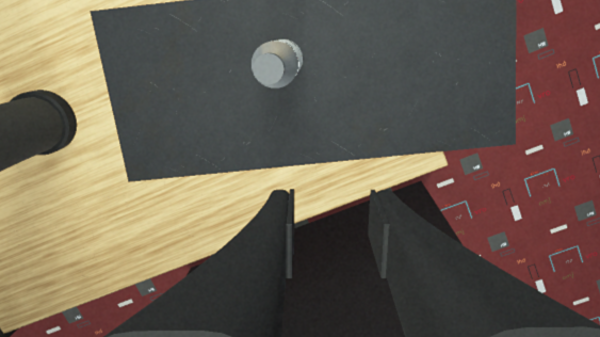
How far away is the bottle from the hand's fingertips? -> 26.6 cm
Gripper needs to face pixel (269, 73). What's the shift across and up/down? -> 4.5 cm left; 2.1 cm up
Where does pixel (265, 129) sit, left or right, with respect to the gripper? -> Left
